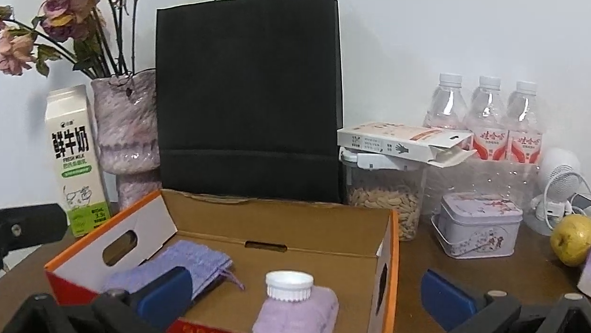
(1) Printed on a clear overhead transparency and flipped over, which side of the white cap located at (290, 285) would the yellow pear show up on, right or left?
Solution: Left
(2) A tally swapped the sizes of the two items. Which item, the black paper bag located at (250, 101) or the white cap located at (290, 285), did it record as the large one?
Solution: The white cap
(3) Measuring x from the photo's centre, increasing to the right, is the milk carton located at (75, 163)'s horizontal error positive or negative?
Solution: Negative
